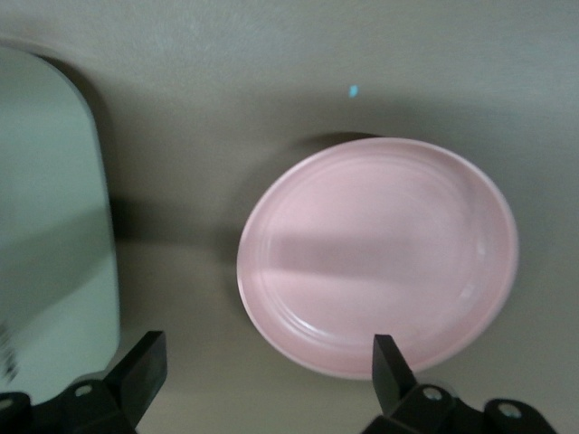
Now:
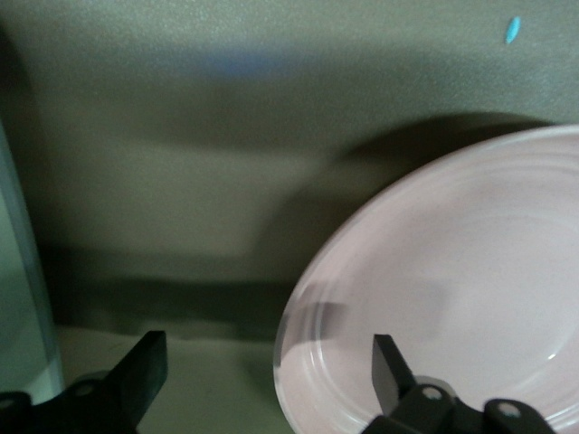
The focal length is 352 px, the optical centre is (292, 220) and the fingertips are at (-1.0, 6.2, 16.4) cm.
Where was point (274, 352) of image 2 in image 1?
[237, 270]
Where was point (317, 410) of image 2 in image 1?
[270, 316]
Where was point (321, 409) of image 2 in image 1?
[273, 315]
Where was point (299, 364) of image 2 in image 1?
[255, 279]
